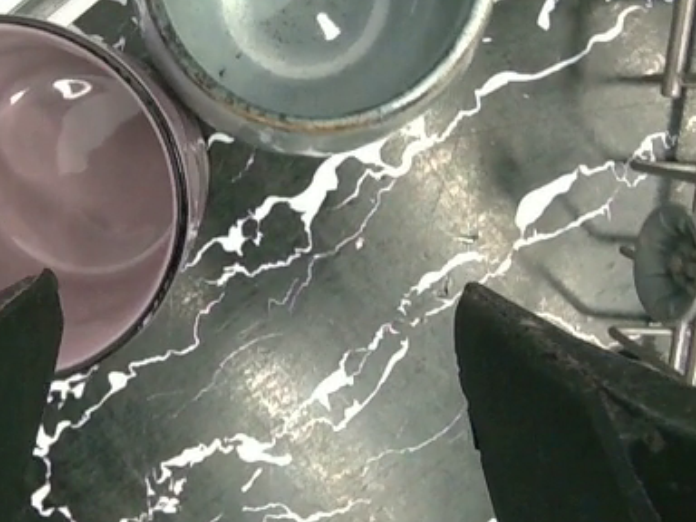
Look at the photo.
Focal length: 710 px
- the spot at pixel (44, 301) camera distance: 0.13 meters
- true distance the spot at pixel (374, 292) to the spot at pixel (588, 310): 0.08 meters
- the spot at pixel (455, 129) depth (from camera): 0.25 meters
